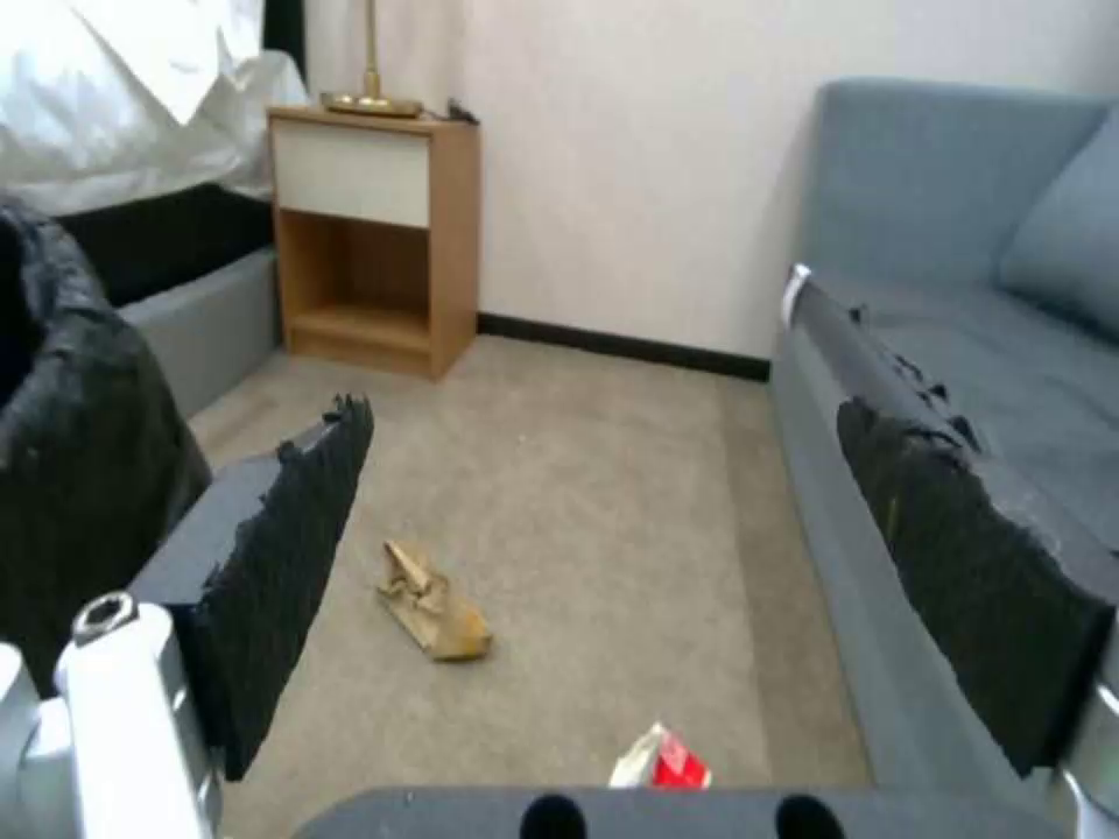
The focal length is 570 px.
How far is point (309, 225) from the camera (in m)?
1.420
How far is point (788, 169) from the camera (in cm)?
138.5
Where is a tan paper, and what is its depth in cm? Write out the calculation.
Position in the image: (429, 607)
Edges: (388, 566), (478, 659)
Span in the image = √((478 − 388)² + (659 − 566)²) = 129 px
Physical span ≈ 16.0 cm
Depth = focal length × physical span ÷ span in the image = 570 × 16.0 ÷ 129 = 70.7 cm
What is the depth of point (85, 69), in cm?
88.6
